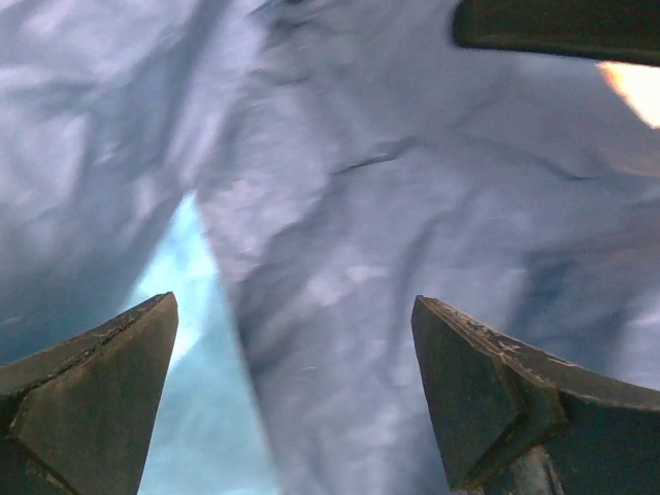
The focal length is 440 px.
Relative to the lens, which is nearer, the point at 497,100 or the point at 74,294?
the point at 74,294

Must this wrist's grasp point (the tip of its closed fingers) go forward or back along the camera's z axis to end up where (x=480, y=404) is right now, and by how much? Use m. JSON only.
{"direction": "back", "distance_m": 0.052}

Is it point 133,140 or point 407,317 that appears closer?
point 133,140

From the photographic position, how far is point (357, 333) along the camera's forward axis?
228mm

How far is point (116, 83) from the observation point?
18.9cm

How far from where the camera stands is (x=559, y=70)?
306 mm

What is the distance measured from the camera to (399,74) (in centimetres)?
25.8

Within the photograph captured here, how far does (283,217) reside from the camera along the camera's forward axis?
21.6 cm

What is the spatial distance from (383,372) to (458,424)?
0.125 metres

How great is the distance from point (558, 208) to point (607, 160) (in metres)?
0.050

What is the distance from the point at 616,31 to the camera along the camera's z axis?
0.130 m

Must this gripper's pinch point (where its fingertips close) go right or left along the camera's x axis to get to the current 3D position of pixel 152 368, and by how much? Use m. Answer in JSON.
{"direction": "left", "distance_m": 0.038}

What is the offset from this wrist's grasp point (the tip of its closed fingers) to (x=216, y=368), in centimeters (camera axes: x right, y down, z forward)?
(-3.9, 3.4, 4.7)

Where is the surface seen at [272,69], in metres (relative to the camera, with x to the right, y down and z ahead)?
(-0.029, -0.089, 0.222)

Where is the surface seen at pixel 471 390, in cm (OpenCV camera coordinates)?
(3.1, 3.2, 10.0)

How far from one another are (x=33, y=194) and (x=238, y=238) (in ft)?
0.284

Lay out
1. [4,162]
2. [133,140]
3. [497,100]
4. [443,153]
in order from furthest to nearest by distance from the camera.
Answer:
[497,100] > [443,153] > [133,140] > [4,162]

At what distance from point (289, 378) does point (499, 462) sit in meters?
0.135

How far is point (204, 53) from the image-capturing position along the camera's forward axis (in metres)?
0.209

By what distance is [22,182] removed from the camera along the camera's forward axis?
0.169 m

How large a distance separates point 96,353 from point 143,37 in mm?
163

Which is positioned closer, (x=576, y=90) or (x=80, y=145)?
(x=80, y=145)

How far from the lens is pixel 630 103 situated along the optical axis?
1.030 ft

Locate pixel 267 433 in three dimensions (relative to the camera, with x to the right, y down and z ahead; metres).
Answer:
(-0.029, 0.087, 0.203)

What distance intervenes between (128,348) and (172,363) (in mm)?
88

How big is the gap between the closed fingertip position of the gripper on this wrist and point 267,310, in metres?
0.063

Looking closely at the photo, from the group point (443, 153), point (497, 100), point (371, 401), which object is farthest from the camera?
point (497, 100)
